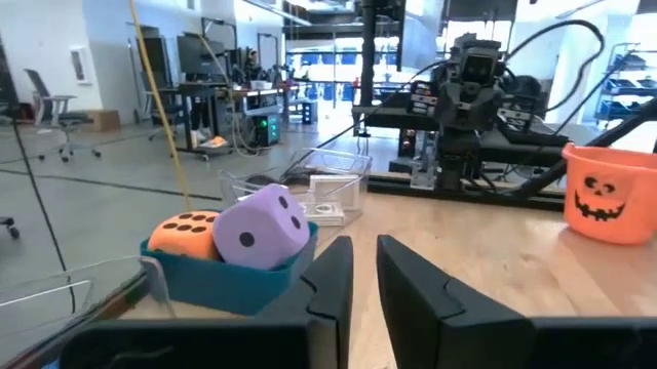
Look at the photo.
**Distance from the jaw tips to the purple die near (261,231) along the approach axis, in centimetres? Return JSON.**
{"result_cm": 21.3}

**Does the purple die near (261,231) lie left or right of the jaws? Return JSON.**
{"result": "left"}

